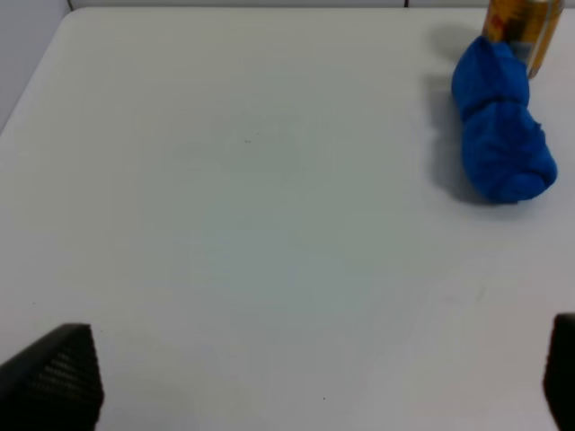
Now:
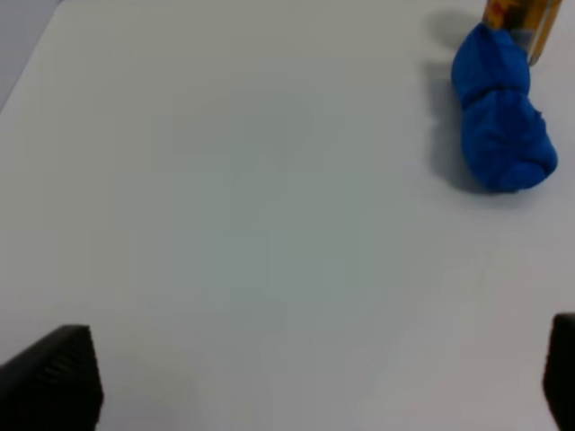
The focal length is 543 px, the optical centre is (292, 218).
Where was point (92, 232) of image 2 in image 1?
[94, 241]
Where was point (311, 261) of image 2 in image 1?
[312, 271]
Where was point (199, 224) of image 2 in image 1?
[201, 233]
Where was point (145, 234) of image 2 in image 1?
[146, 244]
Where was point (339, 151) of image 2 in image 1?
[340, 162]
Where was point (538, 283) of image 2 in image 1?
[539, 293]
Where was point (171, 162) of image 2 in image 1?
[173, 173]
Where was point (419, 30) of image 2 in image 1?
[419, 43]
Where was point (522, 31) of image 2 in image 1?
[521, 44]
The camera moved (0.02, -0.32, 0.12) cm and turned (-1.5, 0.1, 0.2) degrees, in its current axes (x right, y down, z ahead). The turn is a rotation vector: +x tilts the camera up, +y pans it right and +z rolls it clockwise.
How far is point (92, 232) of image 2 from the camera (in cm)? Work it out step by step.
In image 1: (94, 241)
Lens distortion: small
Corrected for the turn = (94, 241) rotated by (1.5, -0.1, -0.2) degrees = (93, 227)
Shift in y = 227 − 232 = -5 px, too small to triangulate
Depth by eye ≈ 42.4 cm
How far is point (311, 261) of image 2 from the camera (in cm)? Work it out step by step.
In image 1: (312, 271)
Lens distortion: small
Corrected for the turn = (312, 271) rotated by (1.5, -0.1, -0.2) degrees = (311, 257)
Shift in y = 257 − 261 = -4 px, too small to triangulate
Depth by eye ≈ 40.8 cm
